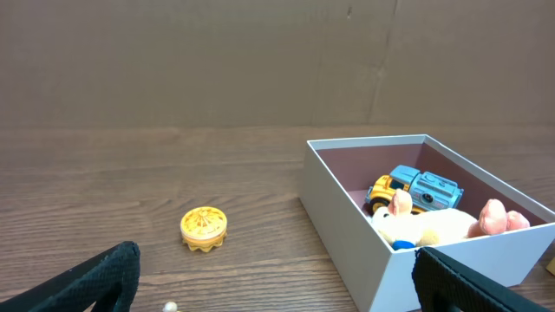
**When the plush animal and the yellow round toy are slid together sideways, which edge of the yellow round toy makes contact, right or left?**
right

**If this photo were flipped left to right, would the truck appear to the left or right of the yellow round toy?**
left

**Would a gripper starting at the left edge of the image have more or less risk of hitting the truck than one at the right edge?**
less

**To come at the plush animal from its side facing away from the gripper, should you approach it from its right or left, in the camera's view?**
right

